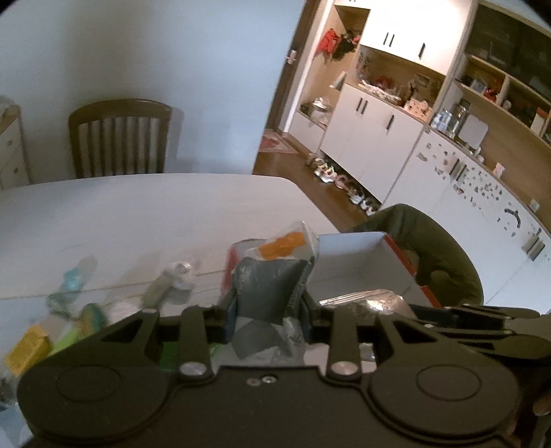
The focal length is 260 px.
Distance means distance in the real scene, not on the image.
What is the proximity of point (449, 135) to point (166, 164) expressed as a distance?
6.573 feet

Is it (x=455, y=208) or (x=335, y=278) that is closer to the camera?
(x=335, y=278)

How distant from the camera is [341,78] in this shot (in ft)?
7.167

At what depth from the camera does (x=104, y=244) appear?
0.364m

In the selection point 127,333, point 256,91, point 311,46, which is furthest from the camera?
point 311,46

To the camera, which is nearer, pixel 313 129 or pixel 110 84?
pixel 110 84

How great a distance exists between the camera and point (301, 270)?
0.149m

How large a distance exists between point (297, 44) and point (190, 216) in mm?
2930

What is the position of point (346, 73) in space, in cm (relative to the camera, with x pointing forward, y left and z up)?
(212.4, -75.9, 162.5)

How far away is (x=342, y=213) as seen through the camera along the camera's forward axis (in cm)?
214.8

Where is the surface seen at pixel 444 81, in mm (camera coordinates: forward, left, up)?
(1341, -1298, 1155)

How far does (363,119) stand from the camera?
2.070 metres

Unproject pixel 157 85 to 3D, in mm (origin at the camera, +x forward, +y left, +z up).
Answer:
(911, 498, 659)

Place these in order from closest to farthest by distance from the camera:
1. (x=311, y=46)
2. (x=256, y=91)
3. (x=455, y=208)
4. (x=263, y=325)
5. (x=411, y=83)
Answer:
(x=263, y=325) → (x=256, y=91) → (x=455, y=208) → (x=411, y=83) → (x=311, y=46)

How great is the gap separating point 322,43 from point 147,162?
8.219 ft

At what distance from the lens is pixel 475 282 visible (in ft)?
1.862

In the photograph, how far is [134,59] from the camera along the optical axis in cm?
76.8

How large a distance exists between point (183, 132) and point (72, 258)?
990mm

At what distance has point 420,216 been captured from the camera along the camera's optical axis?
74.1 cm

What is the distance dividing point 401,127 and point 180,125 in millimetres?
1667

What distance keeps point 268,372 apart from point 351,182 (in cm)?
252.9

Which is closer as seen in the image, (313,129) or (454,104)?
(454,104)

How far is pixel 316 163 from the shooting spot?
2.511 meters
